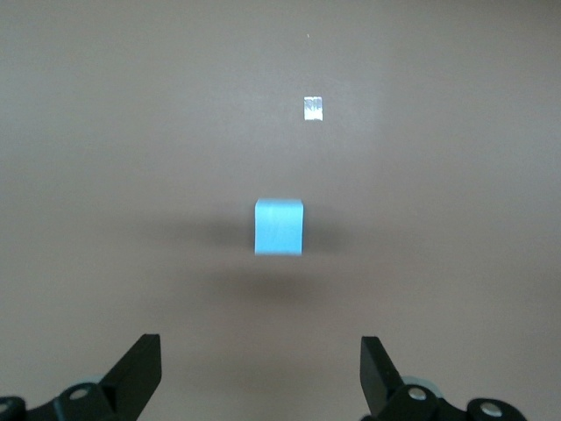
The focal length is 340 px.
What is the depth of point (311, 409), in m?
0.526
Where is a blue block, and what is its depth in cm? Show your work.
Position in the image: (279, 217)
Opposite edges: (255, 227), (302, 227)
Size in pixels = 302 - 255 = 47 px
True size ≈ 5.9 cm
Depth = focal length * true size / size in pixels = 340 * 5.9 / 47 = 42.7 cm
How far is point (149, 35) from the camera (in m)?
0.439
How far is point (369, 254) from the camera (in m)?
0.491
